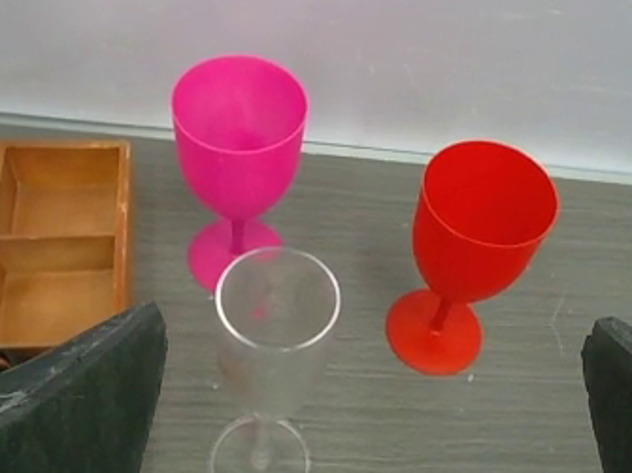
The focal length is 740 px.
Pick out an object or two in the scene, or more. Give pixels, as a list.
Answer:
- clear glass [276, 334]
- red glass [482, 230]
- pink glass [238, 147]

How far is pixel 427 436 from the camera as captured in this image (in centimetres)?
51.2

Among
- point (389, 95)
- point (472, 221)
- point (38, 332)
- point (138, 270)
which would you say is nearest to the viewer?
point (472, 221)

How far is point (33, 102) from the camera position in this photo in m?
0.656

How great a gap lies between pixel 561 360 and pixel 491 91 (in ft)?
0.777

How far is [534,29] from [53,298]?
1.376 feet

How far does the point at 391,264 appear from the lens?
23.50 inches

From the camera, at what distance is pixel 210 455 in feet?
1.611

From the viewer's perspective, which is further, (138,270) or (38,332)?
(138,270)

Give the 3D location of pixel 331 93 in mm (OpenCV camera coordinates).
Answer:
(14, -123, 638)

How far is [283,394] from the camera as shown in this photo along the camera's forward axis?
0.350m

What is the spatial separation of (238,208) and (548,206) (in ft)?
0.641

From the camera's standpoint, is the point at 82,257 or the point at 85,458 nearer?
the point at 85,458

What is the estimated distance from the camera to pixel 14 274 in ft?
1.804

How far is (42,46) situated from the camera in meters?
0.609

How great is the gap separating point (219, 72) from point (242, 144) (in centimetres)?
6.4

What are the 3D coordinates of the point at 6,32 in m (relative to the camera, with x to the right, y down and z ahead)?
(-0.240, -0.159, 0.600)

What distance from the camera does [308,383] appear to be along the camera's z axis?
0.351 metres
